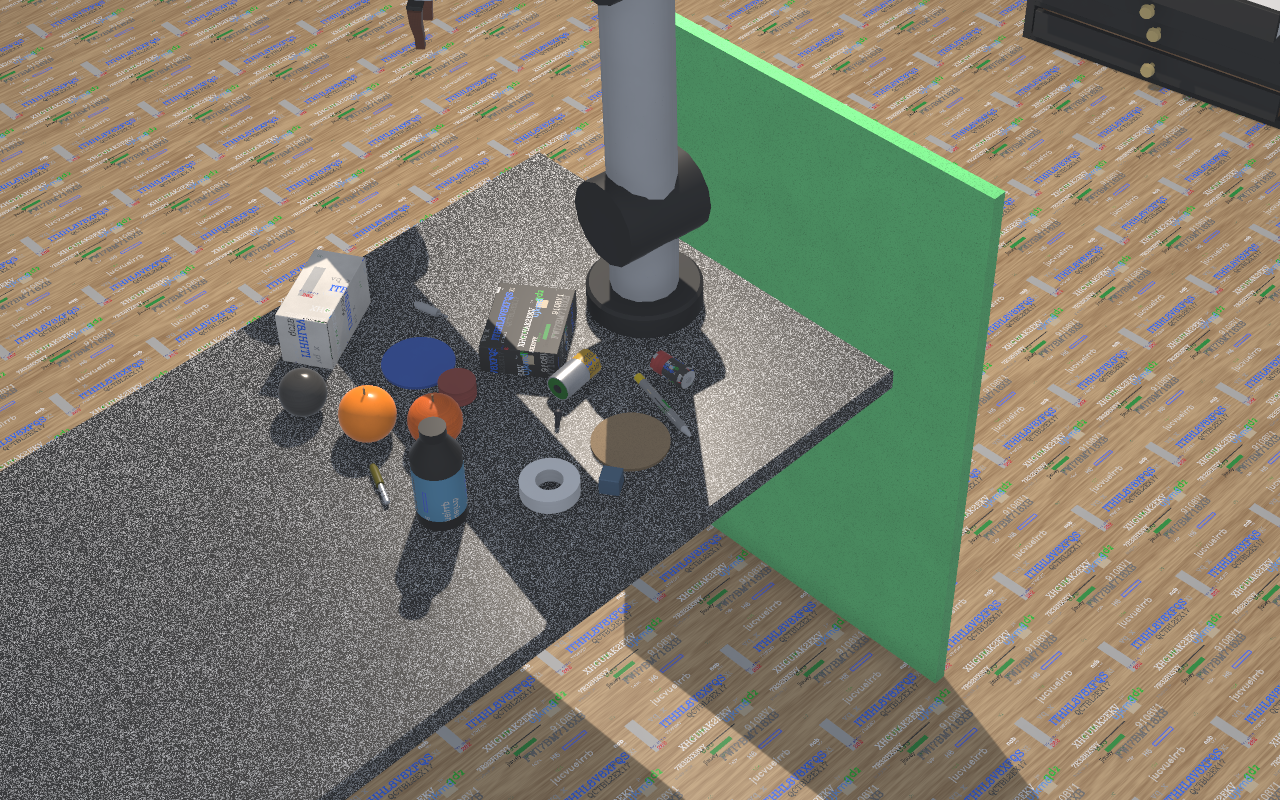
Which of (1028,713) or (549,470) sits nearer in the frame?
(549,470)

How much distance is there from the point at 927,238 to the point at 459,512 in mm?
681

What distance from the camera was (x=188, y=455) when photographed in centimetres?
242.6

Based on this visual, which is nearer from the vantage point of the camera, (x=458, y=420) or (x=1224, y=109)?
(x=458, y=420)

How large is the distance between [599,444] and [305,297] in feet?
1.310

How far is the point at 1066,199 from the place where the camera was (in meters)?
3.872

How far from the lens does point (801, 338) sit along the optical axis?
2552mm

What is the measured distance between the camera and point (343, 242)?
3.820 meters

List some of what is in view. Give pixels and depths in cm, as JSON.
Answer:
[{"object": "coaster", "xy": [417, 362], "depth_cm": 252.7}, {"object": "ball", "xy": [302, 392], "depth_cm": 242.9}]

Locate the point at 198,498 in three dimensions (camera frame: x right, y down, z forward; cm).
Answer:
(-49.4, 11.0, 237.6)

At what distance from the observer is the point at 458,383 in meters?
2.474

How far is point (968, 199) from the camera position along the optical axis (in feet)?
8.166

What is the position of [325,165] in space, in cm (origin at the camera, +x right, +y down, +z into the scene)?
(-59.0, -44.0, 398.6)

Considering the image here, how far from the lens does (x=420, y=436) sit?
2261mm

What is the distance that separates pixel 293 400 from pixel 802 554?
98.9 cm

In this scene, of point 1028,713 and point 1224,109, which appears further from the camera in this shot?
point 1224,109

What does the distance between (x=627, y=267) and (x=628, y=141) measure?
0.612 ft

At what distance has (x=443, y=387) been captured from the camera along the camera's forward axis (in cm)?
247.0
